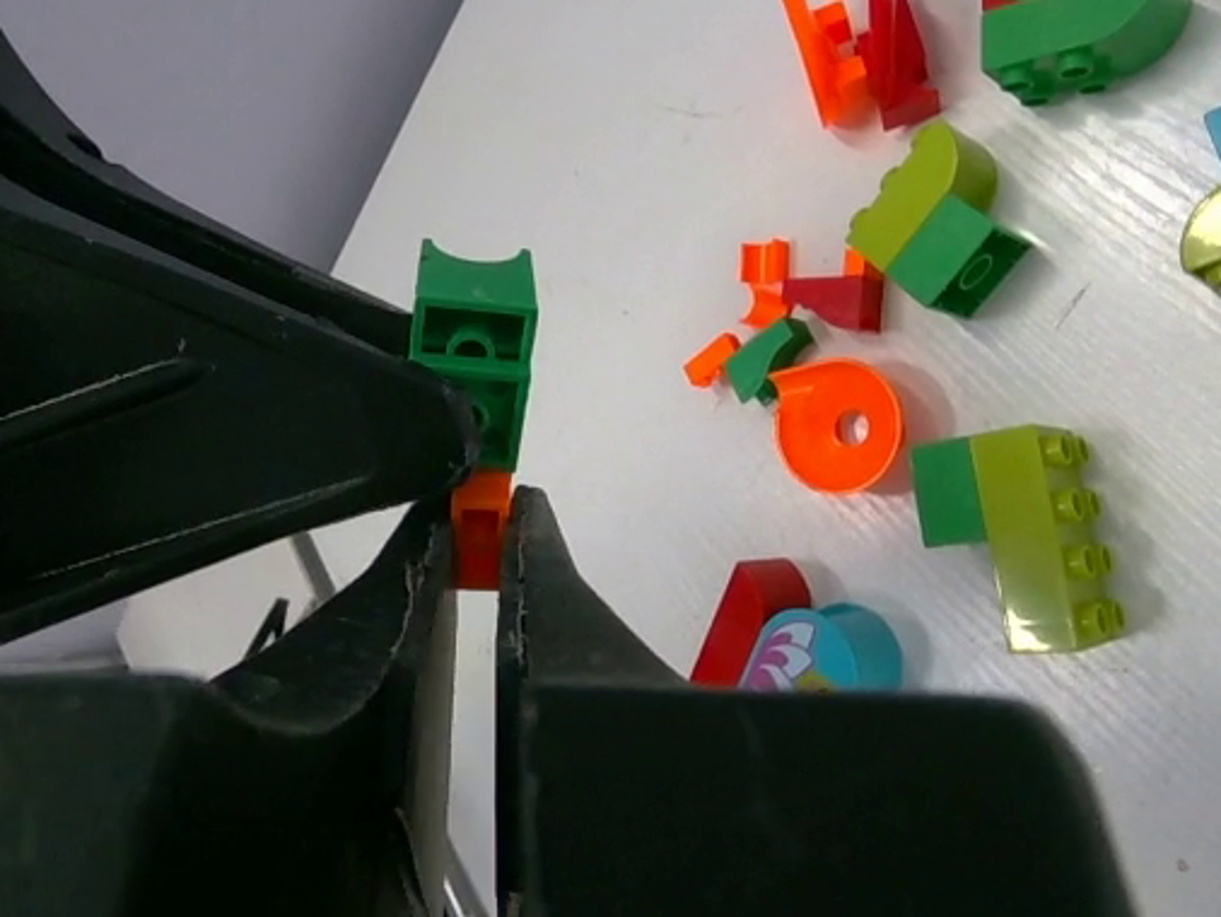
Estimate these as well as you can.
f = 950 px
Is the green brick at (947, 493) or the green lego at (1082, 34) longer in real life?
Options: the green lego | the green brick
the green lego
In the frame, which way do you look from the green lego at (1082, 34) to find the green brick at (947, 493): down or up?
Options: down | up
down
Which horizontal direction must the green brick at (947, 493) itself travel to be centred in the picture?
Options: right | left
left
